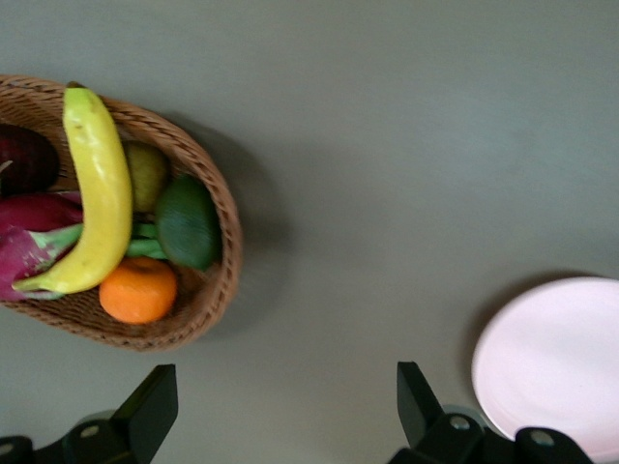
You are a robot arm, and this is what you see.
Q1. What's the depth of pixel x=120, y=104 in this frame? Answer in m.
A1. around 0.330 meters

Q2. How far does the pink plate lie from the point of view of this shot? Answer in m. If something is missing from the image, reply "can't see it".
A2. around 0.379 meters

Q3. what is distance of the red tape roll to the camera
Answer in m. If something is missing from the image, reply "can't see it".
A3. can't see it

